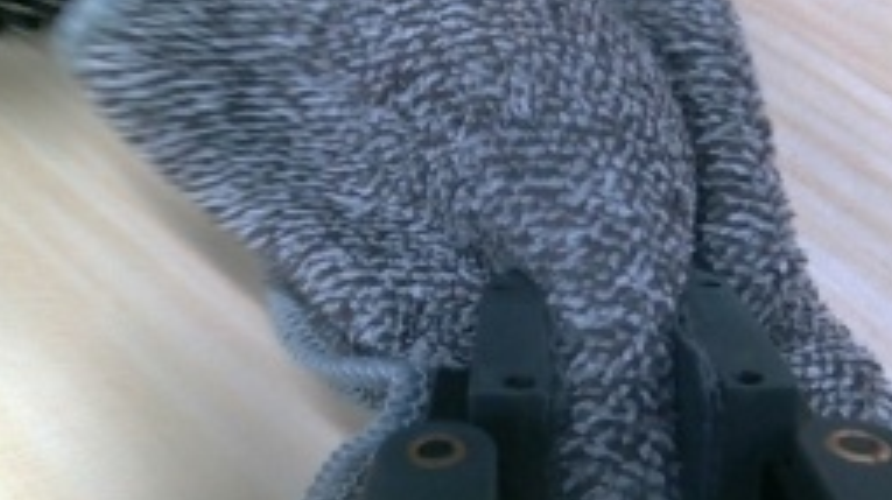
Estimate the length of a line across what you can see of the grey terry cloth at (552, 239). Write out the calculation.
Actual size ≈ 6.8 cm
Endpoints: (303, 355), (767, 141)
Size in the image = √((767 − 303)² + (355 − 141)²) = 511 px
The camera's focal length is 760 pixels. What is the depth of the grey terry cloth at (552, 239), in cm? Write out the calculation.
Distance = focal length × actual size / size in the image = 760 × 6.8 / 511 = 10.1 cm
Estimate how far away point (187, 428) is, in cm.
13.4
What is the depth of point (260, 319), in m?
0.139
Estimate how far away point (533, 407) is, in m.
0.072
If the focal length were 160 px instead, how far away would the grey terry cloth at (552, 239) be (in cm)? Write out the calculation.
Distance = focal length × actual size / size in the image = 160 × 6.8 / 511 = 2.1 cm
